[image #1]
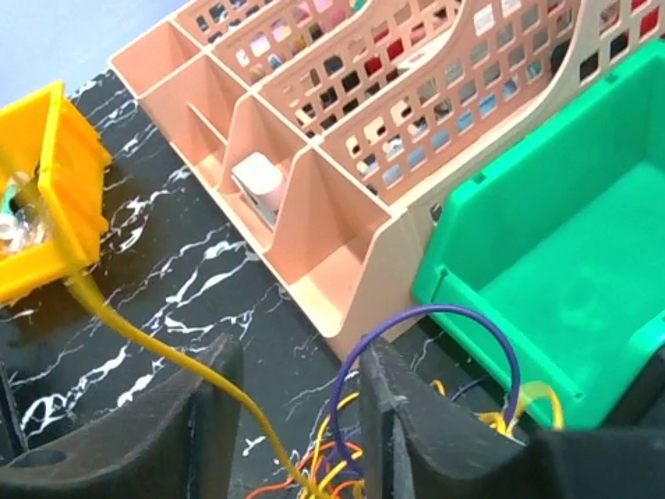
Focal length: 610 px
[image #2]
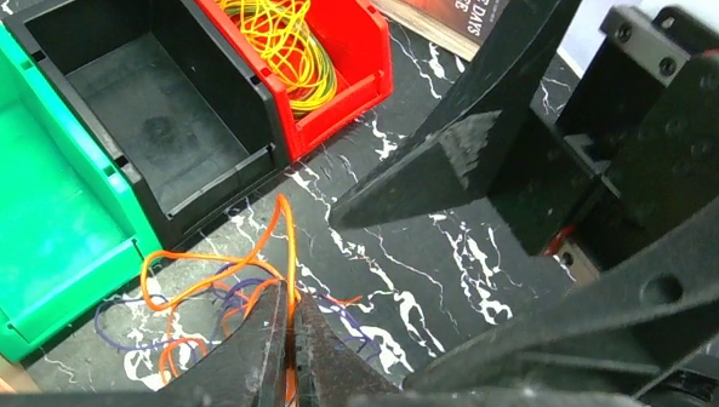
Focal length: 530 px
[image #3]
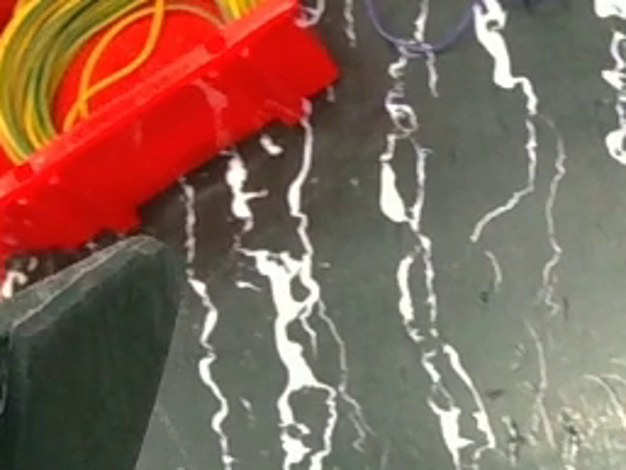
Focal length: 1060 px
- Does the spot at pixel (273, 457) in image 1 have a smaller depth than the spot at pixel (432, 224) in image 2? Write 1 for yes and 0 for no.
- 1
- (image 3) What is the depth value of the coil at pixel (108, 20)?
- 52.5 centimeters
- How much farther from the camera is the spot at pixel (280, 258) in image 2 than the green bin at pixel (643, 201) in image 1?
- 6.7 centimeters
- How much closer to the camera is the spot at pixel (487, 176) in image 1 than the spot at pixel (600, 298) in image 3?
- 9.9 centimeters
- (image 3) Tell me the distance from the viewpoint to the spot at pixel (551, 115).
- 43.1 centimeters
